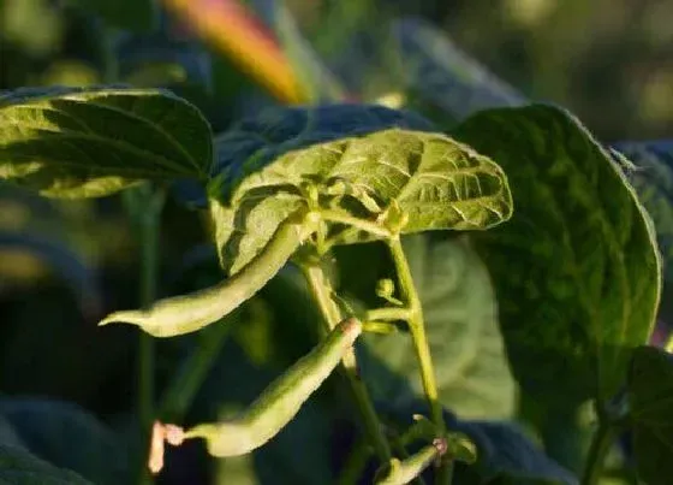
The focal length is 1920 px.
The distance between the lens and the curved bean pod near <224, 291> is 18.4 inches.
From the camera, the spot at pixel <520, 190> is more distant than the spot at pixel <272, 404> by 4.8 inches.
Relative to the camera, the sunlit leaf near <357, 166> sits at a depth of 19.6 inches.
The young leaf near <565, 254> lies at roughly 23.2 inches from the camera.
